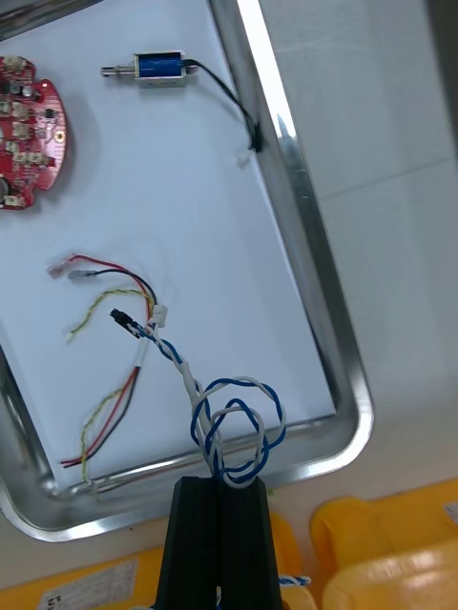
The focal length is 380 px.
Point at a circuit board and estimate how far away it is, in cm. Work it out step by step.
Position in the image: (32, 126)
Endpoints: (33, 65), (33, 203)
Size in pixels = 203 - 65 = 138 px
Physical size: about 8.2 cm
Distance = focal length * physical size / size in pixels = 380 * 8.2 / 138 = 22.6 cm
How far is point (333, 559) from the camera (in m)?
0.24
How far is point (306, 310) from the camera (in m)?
0.25
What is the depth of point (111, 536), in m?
0.29
